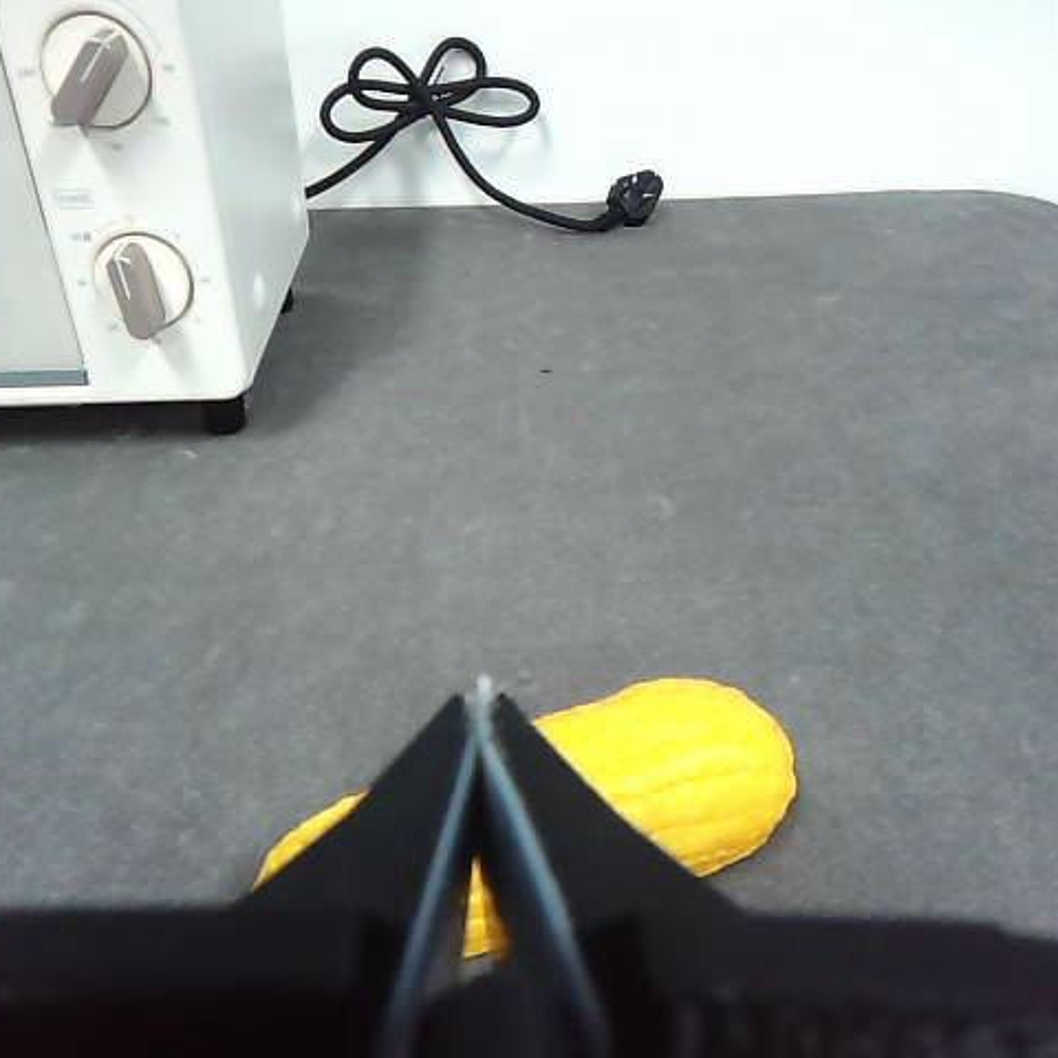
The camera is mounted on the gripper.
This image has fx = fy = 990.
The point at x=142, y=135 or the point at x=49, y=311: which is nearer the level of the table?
point at x=49, y=311

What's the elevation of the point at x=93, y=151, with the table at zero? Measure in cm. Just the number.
12.7

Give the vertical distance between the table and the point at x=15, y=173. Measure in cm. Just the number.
11.9

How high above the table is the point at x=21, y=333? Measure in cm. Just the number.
5.7

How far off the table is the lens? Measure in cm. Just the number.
21.4

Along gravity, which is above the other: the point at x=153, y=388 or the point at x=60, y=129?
point at x=60, y=129

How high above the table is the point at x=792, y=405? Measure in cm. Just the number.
0.0

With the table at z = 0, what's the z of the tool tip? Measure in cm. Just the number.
12.1

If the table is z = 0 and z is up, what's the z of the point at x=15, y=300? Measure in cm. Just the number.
7.1

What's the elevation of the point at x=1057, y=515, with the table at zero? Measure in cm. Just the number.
0.0

